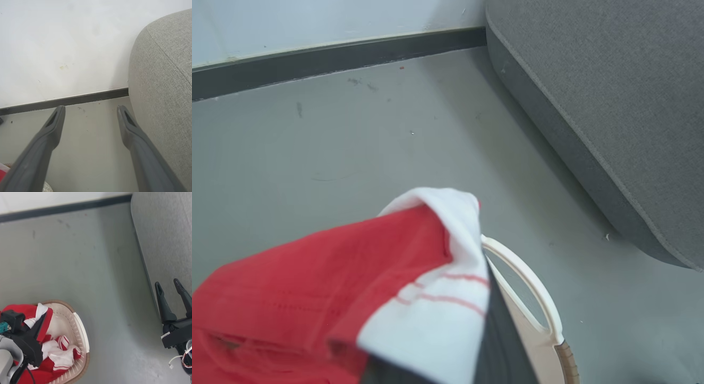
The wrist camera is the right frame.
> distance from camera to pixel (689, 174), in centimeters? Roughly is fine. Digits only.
30
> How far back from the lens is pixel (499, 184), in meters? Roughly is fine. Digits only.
0.46
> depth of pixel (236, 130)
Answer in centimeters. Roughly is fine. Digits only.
36
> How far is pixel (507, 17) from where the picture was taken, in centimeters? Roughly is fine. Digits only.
42
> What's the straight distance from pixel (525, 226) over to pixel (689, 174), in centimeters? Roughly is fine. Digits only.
23
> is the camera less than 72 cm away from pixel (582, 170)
yes
